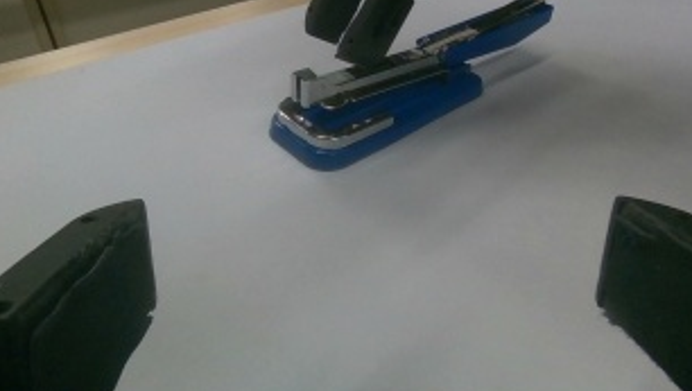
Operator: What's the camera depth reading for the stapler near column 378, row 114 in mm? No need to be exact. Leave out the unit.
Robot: 264
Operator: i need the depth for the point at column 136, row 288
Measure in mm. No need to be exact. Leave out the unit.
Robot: 83
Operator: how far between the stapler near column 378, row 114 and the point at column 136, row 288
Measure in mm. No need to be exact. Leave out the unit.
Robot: 198
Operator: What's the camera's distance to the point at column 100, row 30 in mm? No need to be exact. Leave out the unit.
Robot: 1373
